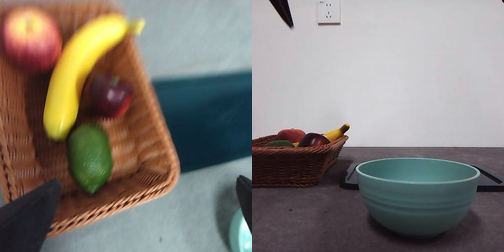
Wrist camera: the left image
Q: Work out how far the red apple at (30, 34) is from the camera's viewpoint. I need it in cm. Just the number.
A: 28.5
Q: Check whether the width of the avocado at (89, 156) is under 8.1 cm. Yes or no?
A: yes
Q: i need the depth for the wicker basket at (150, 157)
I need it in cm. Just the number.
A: 33.1
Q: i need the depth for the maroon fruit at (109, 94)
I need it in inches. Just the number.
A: 11.9
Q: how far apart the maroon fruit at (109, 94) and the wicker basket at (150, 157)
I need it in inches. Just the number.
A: 4.1
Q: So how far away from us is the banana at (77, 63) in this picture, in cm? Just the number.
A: 31.9
